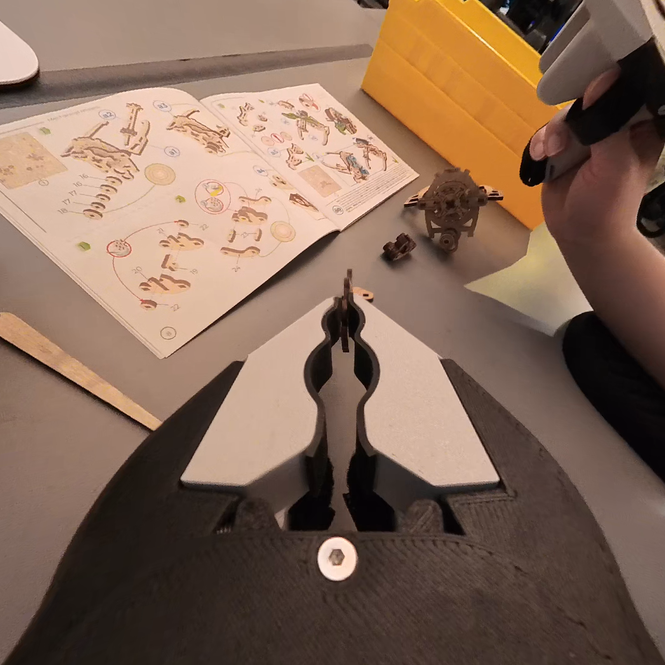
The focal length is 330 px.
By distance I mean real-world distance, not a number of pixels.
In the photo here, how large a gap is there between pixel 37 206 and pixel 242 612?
193 mm

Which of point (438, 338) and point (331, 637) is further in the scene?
point (438, 338)

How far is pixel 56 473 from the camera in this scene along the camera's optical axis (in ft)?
0.390

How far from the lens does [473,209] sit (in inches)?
10.35

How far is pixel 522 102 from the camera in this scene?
310 millimetres

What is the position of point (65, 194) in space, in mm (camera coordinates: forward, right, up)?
(166, -127, 67)

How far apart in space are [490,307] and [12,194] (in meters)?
0.307

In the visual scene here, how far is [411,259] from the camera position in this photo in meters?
0.262

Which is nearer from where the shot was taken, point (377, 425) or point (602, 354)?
point (377, 425)

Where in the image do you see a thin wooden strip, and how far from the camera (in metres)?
[67, 369], 0.132 metres

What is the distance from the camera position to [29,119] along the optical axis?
176 millimetres

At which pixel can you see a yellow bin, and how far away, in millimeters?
[444, 74], 329 millimeters

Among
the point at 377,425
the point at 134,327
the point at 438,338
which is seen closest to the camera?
the point at 377,425

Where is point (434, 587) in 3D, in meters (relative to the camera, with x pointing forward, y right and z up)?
(0.047, 0.015, -0.036)

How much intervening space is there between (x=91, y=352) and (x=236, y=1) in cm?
42.0

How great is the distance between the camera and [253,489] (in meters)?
0.065

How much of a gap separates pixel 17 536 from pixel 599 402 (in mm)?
355

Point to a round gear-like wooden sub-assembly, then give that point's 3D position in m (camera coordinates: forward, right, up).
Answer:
[450, 202], at (0.261, 0.097, 0.104)

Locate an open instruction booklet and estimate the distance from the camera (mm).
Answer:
(165, 198), 185 mm

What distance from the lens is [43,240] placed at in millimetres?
154

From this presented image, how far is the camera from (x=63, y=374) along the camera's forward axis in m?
0.130
